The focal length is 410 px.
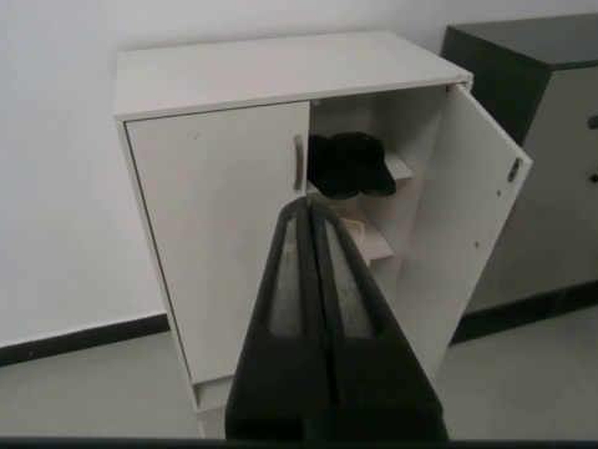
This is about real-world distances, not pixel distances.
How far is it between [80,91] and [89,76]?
30 mm

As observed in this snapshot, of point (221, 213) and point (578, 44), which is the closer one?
point (221, 213)

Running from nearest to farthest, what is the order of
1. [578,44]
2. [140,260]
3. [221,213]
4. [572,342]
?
[221,213], [578,44], [140,260], [572,342]

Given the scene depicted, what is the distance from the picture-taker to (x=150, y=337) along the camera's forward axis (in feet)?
3.407

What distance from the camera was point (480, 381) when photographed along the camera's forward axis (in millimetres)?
1025

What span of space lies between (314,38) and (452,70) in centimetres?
24.0

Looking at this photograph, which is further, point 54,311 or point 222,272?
point 54,311

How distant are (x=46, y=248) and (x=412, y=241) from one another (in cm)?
73.3

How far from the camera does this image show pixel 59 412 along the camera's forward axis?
889 millimetres

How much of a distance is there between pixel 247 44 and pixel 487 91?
0.419 m

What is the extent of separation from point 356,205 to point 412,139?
0.293 m

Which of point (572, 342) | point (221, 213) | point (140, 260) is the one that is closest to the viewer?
point (221, 213)

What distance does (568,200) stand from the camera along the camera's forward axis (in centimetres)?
82.4

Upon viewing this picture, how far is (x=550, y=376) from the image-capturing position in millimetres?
1047

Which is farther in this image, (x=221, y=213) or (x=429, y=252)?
(x=429, y=252)

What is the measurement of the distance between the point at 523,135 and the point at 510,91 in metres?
0.075

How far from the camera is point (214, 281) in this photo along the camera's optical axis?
639mm

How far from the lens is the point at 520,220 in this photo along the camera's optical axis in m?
0.801

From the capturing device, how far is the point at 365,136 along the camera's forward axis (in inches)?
30.11

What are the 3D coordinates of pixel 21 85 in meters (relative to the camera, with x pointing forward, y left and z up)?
(0.621, 0.438, 0.220)

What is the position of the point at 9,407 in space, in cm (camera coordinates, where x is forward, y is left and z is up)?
(89.0, 66.5, -42.0)

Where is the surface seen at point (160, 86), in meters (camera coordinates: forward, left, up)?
(0.493, 0.171, 0.169)

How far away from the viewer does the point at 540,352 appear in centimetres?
109.4
